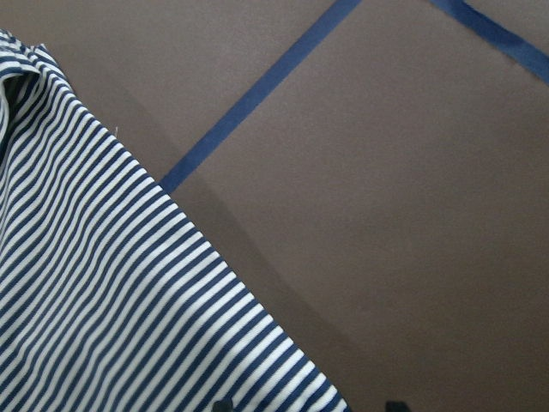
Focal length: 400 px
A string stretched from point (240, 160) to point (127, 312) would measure 9.0 cm.
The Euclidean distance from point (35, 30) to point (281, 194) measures 20.0 cm.
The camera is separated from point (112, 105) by 22.8 cm.
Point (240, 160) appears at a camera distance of 20.1 cm.
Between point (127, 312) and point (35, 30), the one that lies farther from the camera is point (35, 30).
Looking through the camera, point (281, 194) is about 19.2 cm away.
